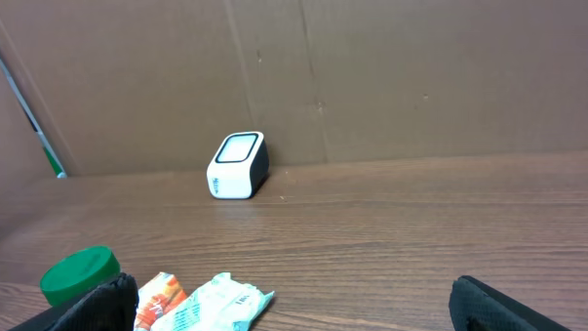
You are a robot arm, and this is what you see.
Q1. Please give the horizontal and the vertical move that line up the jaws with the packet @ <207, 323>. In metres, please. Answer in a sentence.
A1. To face the packet @ <207, 323> head-on, the hand should translate 0.090 m to the left and 0.183 m down.

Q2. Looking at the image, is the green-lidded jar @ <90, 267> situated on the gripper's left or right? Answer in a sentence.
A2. The green-lidded jar @ <90, 267> lies to the gripper's left.

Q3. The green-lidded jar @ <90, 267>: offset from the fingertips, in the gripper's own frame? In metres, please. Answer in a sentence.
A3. Measured from the fingertips in gripper coordinates, the green-lidded jar @ <90, 267> lies 0.213 m to the left, 0.144 m down and 0.175 m forward.

